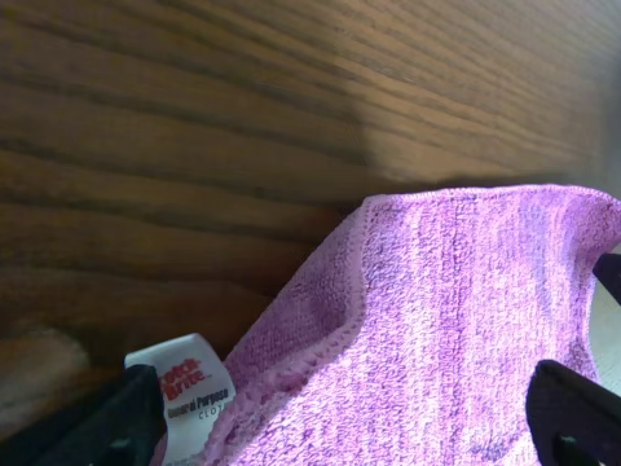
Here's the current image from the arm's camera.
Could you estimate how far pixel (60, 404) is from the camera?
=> 95 mm.
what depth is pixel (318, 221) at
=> 137 mm.
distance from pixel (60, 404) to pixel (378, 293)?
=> 99 mm.
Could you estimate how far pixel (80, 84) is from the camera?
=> 94 mm.
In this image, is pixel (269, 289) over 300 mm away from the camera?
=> No.
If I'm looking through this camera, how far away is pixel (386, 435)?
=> 156 mm.
